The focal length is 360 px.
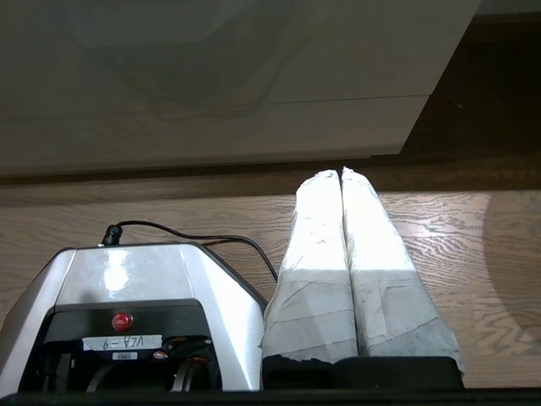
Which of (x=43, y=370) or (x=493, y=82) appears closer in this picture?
(x=43, y=370)

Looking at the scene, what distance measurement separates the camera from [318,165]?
0.872 meters

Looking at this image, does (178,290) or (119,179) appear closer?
(178,290)

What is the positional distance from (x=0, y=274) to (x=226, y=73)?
0.810m

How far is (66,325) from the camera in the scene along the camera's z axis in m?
0.628

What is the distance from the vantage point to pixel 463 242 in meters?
0.789

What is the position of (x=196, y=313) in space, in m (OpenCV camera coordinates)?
(-0.117, 0.178, 0.595)

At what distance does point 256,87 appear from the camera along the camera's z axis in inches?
22.24

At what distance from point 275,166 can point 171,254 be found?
36.7cm

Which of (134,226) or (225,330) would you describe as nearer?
(225,330)

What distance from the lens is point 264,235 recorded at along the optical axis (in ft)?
2.833

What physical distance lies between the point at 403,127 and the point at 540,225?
41.7cm

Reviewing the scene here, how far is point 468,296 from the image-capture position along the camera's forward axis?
765 mm

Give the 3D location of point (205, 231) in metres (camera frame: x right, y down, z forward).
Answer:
(-0.152, 0.068, 0.888)

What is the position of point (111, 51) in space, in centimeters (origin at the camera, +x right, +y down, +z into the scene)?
(-20.0, -19.2, 48.1)

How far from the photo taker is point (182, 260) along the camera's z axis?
2.021 ft

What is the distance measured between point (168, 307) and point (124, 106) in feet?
1.109

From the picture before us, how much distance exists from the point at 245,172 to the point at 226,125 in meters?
0.222

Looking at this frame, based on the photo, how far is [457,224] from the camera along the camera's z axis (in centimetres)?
79.9

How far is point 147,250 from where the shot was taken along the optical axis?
630mm

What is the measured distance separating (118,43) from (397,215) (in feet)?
2.093
